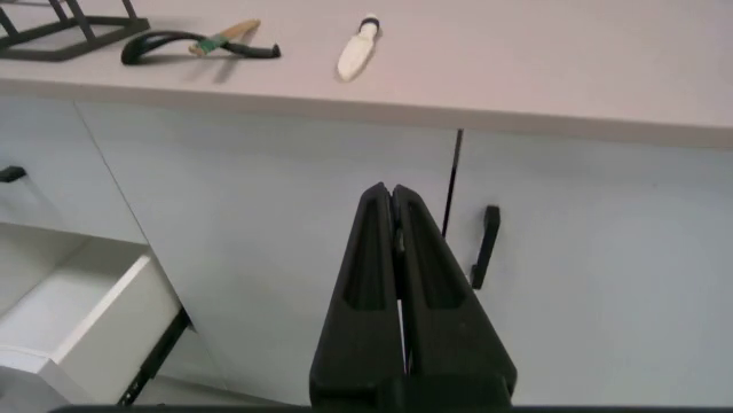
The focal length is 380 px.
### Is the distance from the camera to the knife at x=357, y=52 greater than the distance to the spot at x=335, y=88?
Yes

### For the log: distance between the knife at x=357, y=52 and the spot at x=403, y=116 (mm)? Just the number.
116

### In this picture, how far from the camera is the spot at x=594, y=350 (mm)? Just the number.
489

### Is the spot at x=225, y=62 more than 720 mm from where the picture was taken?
No

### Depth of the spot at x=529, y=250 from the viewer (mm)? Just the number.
400

